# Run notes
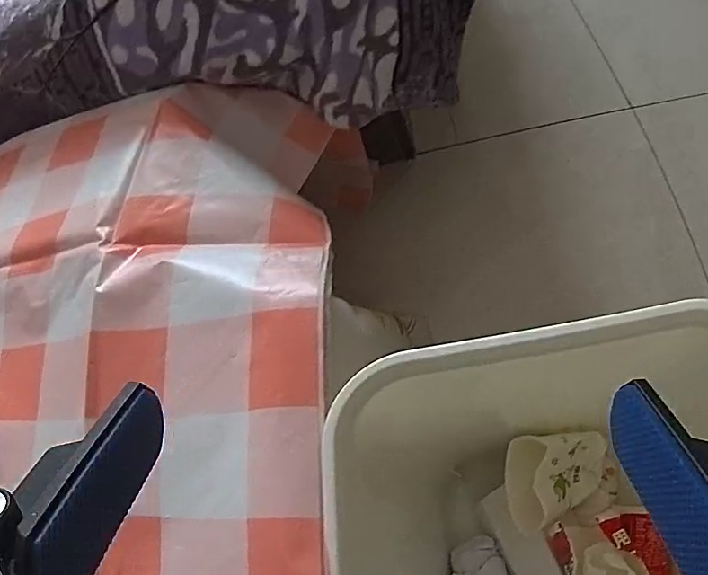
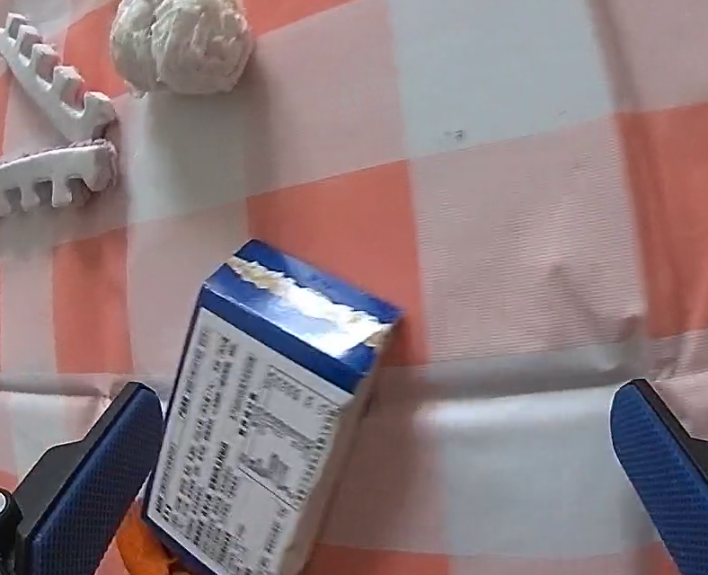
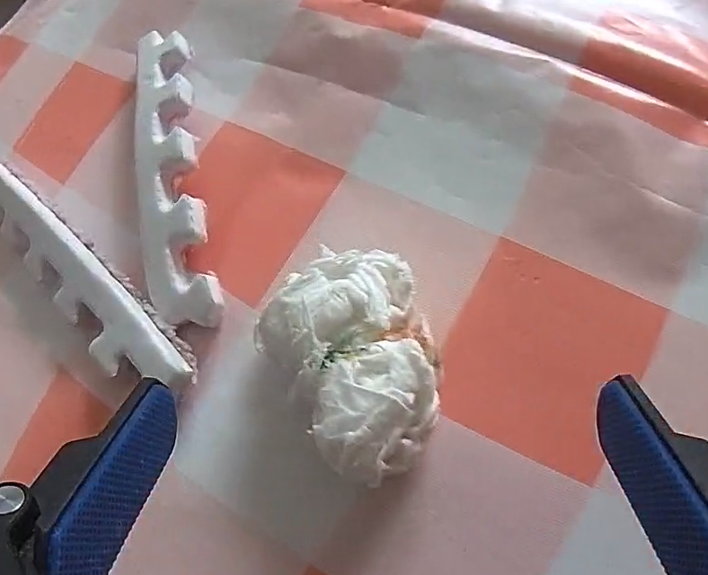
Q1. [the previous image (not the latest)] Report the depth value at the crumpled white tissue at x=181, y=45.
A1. ~14.5 centimetres

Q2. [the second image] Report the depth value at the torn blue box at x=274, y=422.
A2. ~14.6 centimetres

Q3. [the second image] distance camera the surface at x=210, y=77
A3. ~15.5 centimetres

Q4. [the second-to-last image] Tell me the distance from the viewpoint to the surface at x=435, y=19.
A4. ~14.4 centimetres

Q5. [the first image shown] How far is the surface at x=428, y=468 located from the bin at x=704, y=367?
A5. ~21.3 centimetres

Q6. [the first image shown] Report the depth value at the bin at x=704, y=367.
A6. ~24.9 centimetres

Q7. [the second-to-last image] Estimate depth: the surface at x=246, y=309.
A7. ~15.1 centimetres

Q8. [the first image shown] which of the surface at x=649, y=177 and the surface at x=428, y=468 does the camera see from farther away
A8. the surface at x=649, y=177

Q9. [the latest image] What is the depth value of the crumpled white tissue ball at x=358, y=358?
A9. ~12.7 centimetres

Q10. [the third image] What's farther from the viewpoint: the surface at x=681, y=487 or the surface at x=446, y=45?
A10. the surface at x=446, y=45

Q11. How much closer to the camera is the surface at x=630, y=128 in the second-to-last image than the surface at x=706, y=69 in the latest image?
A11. 3.7 centimetres

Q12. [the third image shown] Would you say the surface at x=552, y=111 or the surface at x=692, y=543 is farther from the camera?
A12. the surface at x=552, y=111

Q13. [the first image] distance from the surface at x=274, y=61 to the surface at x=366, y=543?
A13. ~37.6 centimetres

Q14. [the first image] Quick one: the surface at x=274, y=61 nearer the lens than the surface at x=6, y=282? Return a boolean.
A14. false

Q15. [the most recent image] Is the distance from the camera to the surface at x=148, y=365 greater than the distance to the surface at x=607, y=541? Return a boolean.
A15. true

